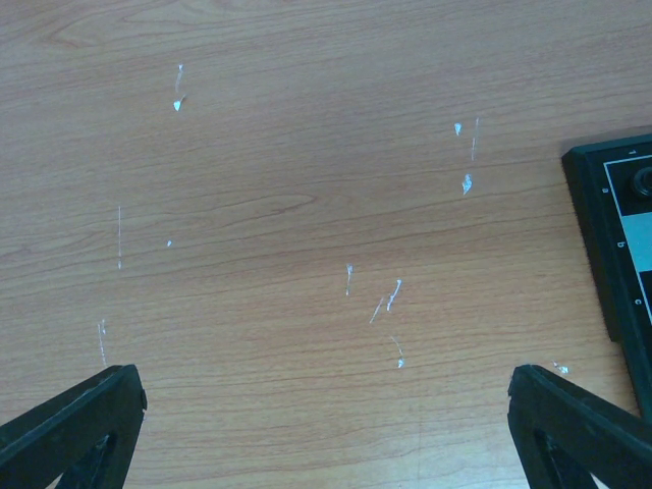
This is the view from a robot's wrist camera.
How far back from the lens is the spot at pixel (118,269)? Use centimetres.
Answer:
~28 cm
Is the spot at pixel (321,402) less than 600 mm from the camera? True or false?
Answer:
true
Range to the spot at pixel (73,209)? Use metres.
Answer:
~0.30 m
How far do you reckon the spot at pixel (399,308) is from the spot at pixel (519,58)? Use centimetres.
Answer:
~19 cm
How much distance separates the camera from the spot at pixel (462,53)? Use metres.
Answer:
~0.27 m
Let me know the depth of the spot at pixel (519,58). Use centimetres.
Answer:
~26 cm
